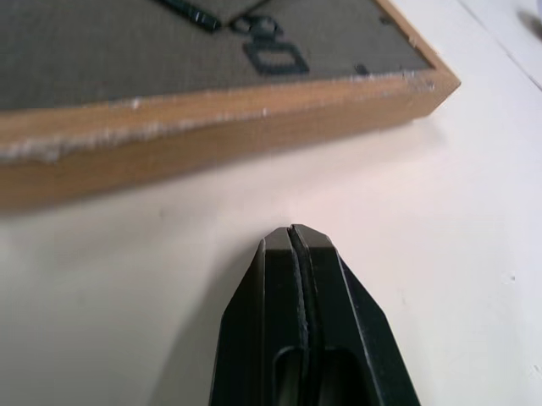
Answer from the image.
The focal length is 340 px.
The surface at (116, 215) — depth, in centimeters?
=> Looks like 9.2 centimeters.
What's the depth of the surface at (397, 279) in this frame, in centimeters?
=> Looks like 11.4 centimeters.
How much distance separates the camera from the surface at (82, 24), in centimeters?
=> That's 9.3 centimeters.
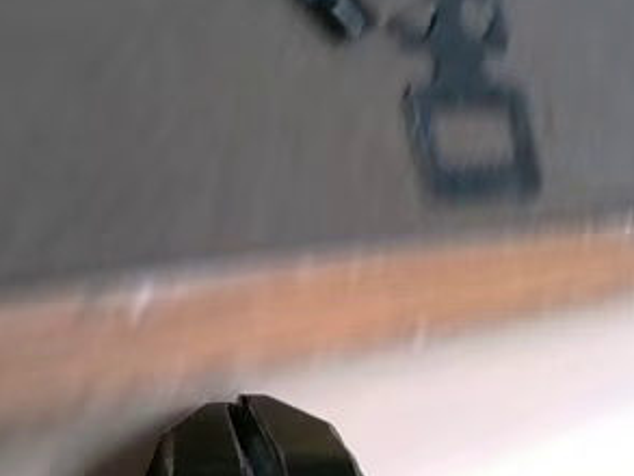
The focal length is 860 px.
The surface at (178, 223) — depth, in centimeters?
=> Looks like 8.6 centimeters.
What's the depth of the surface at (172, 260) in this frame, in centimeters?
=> Looks like 8.4 centimeters.
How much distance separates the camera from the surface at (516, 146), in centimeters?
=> That's 11.7 centimeters.
